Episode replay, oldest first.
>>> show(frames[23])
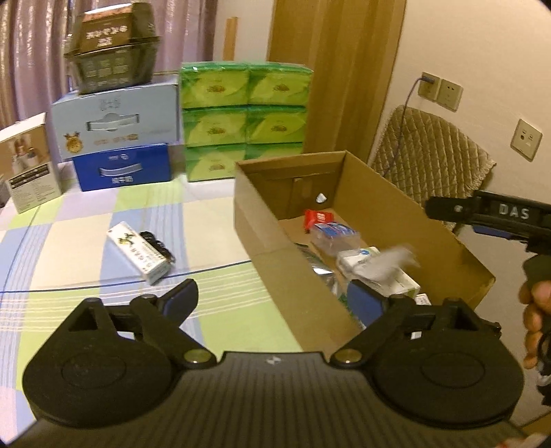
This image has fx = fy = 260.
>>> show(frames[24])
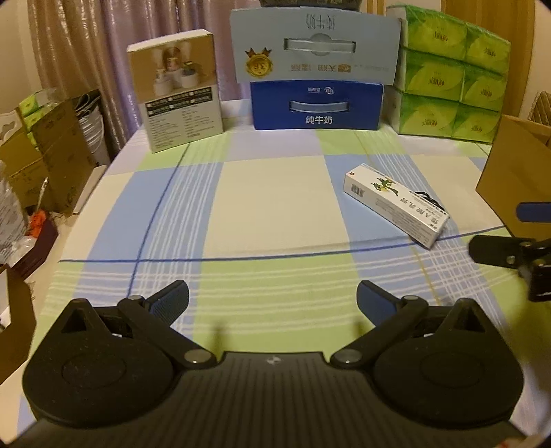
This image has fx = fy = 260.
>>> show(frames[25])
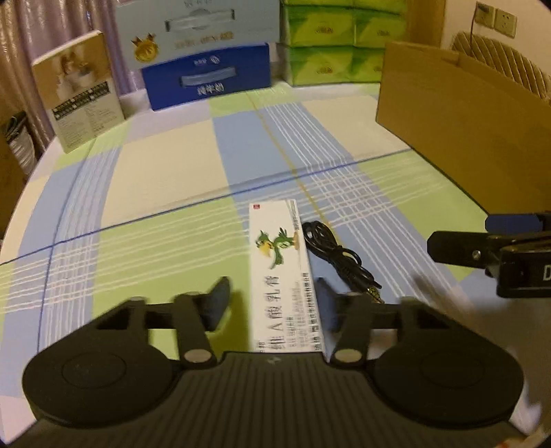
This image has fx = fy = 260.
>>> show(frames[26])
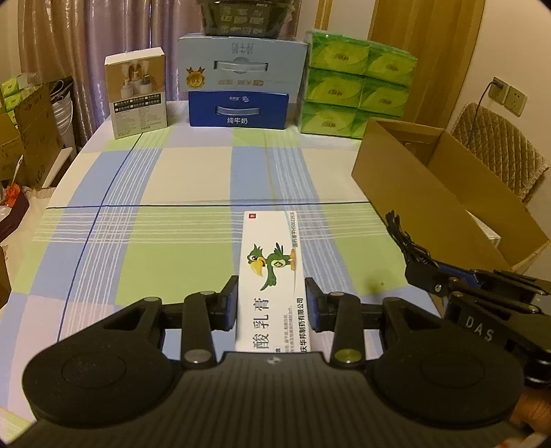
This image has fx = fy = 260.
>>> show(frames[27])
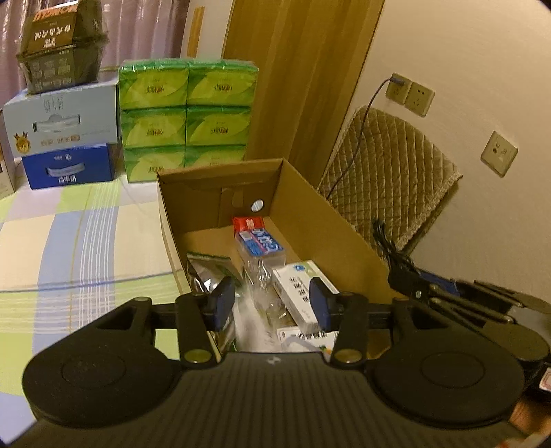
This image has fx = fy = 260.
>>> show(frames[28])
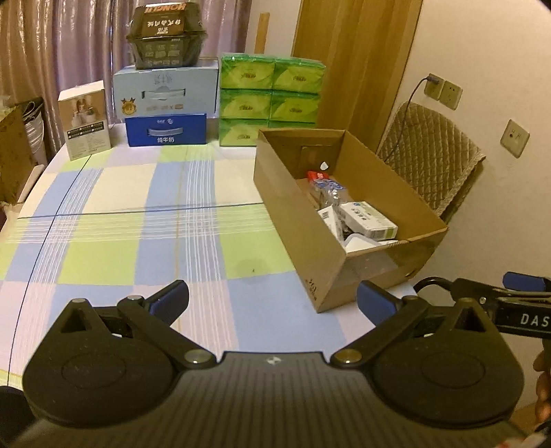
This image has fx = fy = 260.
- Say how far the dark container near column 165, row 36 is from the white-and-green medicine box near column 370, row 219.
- 23.7 inches.
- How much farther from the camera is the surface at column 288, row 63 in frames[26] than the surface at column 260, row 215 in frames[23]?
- 6.5 inches.
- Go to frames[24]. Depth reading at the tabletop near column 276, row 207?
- 11.4 inches.
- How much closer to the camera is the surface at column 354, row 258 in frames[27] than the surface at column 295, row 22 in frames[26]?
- 32.1 inches.
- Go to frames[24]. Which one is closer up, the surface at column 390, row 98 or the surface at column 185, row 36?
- The surface at column 185, row 36.
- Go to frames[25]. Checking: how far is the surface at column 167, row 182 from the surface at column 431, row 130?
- 12.4 inches.
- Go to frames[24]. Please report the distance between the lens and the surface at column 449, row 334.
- 2.3 inches.
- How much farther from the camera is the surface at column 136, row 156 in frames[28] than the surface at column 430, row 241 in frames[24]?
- 14.3 inches.
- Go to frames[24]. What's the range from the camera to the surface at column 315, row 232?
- 10.2 inches.
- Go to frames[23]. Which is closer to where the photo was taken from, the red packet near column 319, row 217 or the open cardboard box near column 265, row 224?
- The open cardboard box.
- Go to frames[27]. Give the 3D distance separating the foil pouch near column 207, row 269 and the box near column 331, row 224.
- 7.2 inches.
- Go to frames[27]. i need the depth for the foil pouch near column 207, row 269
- 13.2 inches.
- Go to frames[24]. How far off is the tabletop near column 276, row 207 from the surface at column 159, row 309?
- 7.9 inches.
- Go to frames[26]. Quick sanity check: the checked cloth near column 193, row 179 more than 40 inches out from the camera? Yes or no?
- No.
